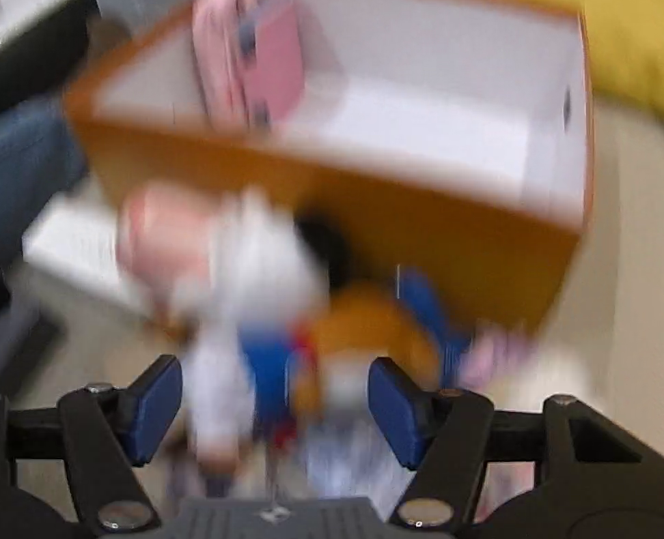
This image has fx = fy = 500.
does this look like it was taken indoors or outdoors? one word indoors
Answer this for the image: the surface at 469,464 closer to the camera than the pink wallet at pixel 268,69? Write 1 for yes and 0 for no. 1
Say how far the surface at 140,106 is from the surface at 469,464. Approximately 32.2 centimeters
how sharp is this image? very blurry, likely motion blur
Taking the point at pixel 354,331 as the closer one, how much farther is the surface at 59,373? Approximately 8.2 centimeters
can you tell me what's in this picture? a blurry view past two dark gripper fingers of a jumble of colorful toy-like items in front of an orange-brown box with a white interior and a pink item inside.
